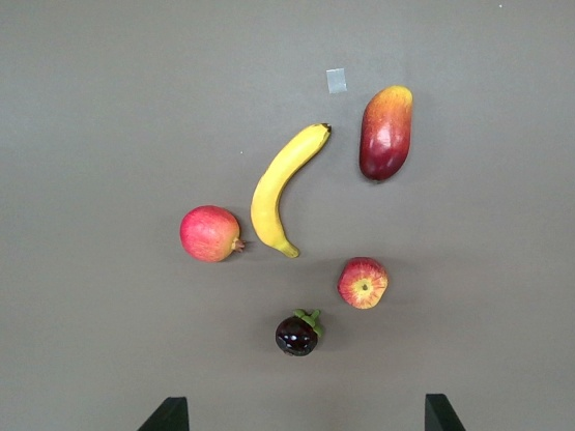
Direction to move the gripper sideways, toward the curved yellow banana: left.
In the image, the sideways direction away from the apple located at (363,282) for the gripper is left.
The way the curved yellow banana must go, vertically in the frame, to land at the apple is down.
